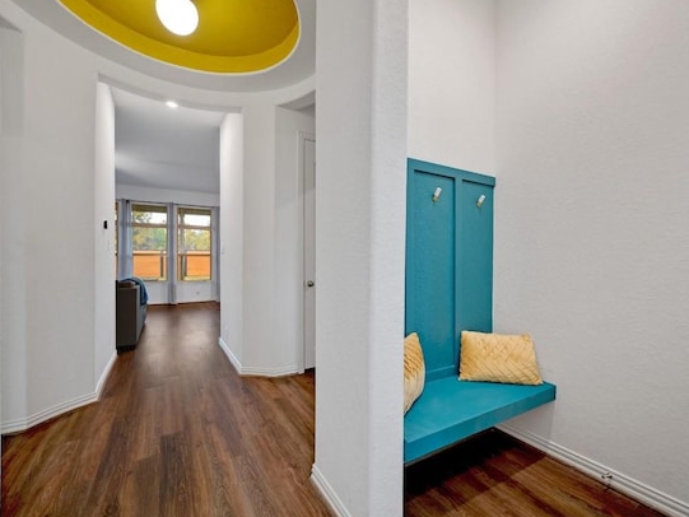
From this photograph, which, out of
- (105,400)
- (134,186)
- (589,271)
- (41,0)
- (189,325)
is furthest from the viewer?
(134,186)

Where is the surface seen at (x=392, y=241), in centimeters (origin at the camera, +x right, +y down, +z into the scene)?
(19, -7, 121)

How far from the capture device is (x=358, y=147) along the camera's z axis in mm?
1253

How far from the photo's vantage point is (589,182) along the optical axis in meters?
1.67

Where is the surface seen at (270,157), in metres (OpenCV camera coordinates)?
(-0.70, -0.98, 3.11)

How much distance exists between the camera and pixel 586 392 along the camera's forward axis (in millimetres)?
1684

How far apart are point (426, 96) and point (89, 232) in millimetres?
2714

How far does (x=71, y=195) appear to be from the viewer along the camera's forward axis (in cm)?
249

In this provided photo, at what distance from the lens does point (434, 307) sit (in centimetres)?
192

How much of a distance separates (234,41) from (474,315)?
2.86m

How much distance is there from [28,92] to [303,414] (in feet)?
9.45

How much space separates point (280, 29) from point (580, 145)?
230 cm

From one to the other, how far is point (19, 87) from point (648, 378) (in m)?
4.02

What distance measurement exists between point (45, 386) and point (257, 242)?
1822 mm

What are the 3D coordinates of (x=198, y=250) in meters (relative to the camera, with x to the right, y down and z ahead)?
(-3.71, -0.22, 8.34)

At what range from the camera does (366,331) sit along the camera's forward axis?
3.94 ft

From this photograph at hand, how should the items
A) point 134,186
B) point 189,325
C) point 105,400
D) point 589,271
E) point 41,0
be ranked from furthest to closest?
point 134,186 → point 189,325 → point 105,400 → point 41,0 → point 589,271

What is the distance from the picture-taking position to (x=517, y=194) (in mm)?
2022

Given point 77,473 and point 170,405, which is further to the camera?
point 170,405

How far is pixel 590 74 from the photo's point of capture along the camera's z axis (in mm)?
1668

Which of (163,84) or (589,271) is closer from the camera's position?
(589,271)

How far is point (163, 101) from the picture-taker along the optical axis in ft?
10.0
